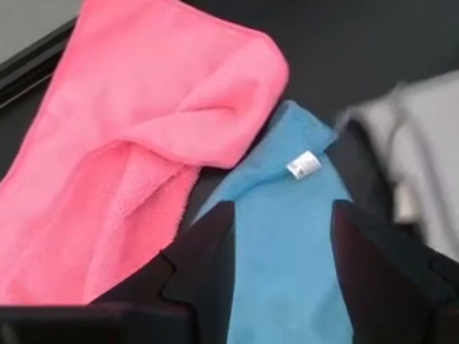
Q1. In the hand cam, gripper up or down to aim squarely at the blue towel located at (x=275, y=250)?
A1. down

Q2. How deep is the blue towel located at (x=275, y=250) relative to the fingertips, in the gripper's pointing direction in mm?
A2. 152

